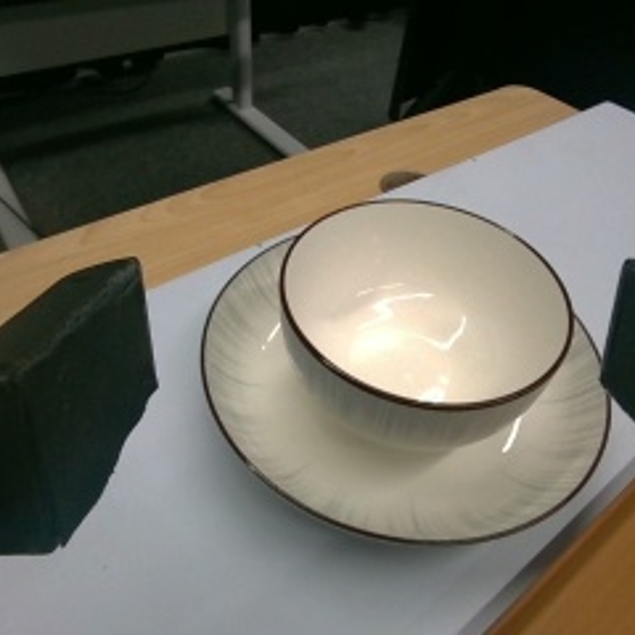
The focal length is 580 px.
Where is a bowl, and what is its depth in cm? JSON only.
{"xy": [424, 302], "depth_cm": 30.5}
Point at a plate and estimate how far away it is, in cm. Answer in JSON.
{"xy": [472, 493], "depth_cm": 23.5}
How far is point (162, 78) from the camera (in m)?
1.983
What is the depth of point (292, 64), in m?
2.126
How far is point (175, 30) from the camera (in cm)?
157.3
